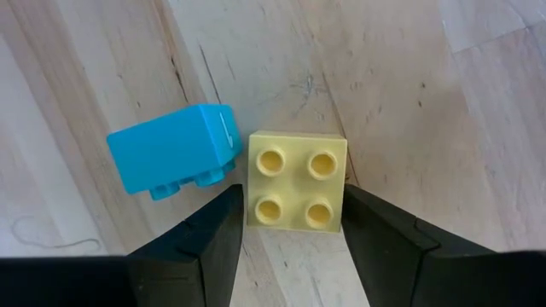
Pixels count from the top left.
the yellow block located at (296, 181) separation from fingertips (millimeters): 27
